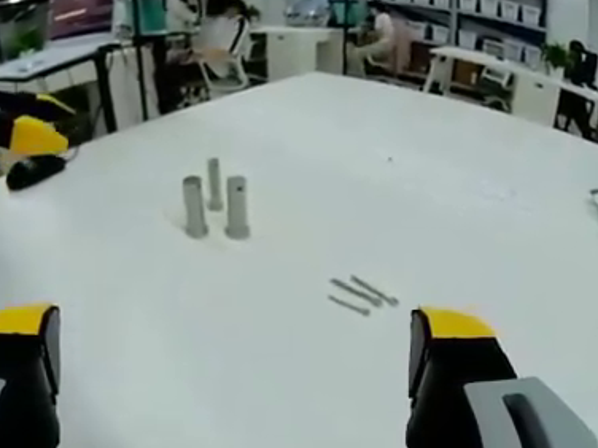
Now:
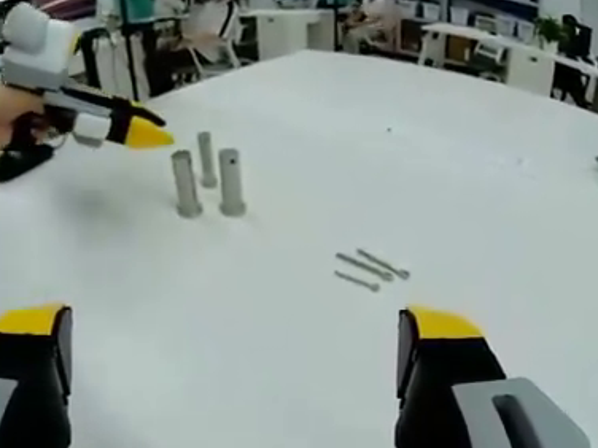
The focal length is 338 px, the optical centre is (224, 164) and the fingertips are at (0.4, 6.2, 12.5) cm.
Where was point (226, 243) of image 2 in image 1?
[230, 264]
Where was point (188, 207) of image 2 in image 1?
[195, 228]
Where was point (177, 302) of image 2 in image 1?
[180, 317]
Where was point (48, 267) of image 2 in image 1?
[57, 277]
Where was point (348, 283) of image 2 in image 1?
[341, 308]
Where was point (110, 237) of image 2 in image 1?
[116, 252]
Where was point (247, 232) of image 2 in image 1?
[250, 254]
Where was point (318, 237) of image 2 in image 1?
[317, 260]
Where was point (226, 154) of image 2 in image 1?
[234, 182]
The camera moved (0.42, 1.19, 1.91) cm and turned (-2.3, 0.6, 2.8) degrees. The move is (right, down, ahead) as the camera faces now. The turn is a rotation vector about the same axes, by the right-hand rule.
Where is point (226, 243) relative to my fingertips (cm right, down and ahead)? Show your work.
Match in image 1: (230, 264)
Lens distortion: small
With the camera's turn undone = (230, 264) rotated by (2.3, -0.6, -2.8) degrees = (231, 249)
Disparity in y = 249 - 243 = 6 px, too small to triangulate
Estimated depth: about 29.4 cm
Right of the camera = (x - centre x) * depth / focal length = (226 - 224) * 29.4 / 338 = 0.2 cm
Down from the camera = (y - centre y) * depth / focal length = (243 - 164) * 29.4 / 338 = 6.9 cm
Offset = (right, down, depth) - fingertips = (0.2, 6.9, 29.4) - (0.4, 6.2, 12.5) = (-0.2, 0.7, 16.9) cm
Would closing now pinch that exact spot? no
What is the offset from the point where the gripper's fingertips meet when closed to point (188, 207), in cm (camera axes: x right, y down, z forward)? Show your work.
Match in image 1: (195, 228)
Lens distortion: small
With the camera's turn undone = (195, 228) rotated by (2.3, -0.6, -2.8) degrees = (194, 216)
Disparity in y = 216 - 207 = 9 px, too small to triangulate
Estimated depth: about 33.2 cm
Right of the camera = (x - centre x) * depth / focal length = (188 - 224) * 33.2 / 338 = -3.5 cm
Down from the camera = (y - centre y) * depth / focal length = (207 - 164) * 33.2 / 338 = 4.2 cm
Offset = (right, down, depth) - fingertips = (-3.5, 4.2, 33.2) - (0.4, 6.2, 12.5) = (-3.9, -2.0, 20.7) cm
Would closing now pinch that exact spot? no
